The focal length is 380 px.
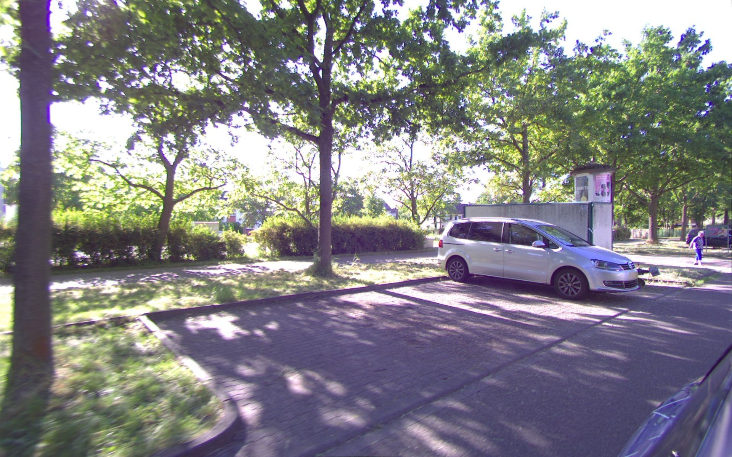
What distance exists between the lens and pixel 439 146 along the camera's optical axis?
61.3 ft

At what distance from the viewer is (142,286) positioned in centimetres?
902

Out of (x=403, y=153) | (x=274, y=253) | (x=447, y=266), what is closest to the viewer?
(x=447, y=266)

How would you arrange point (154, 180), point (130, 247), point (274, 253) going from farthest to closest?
point (274, 253), point (154, 180), point (130, 247)

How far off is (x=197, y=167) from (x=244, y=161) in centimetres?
208

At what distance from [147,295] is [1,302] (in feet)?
8.01

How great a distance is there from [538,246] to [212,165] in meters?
13.3

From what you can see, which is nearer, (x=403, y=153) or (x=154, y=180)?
(x=154, y=180)

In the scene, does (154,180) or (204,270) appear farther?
(154,180)

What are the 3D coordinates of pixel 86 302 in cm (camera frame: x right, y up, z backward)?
(-511, -141, -705)

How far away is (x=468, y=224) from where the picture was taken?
1034 cm

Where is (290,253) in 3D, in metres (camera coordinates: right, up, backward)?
(-3.58, -1.44, -19.31)

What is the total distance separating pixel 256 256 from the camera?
17585 mm

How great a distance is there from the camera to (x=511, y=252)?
9117 mm

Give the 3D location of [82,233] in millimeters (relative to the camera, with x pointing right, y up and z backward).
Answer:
(-9910, -305, -13438)

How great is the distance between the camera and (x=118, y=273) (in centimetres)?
1201

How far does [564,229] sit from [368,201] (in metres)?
43.6

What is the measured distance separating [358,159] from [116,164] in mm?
13247

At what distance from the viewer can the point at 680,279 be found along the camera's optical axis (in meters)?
10.6

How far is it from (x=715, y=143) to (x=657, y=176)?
8.04m

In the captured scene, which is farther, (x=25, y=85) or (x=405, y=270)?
(x=405, y=270)

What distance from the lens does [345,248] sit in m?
20.6

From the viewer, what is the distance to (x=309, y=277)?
9.87 m
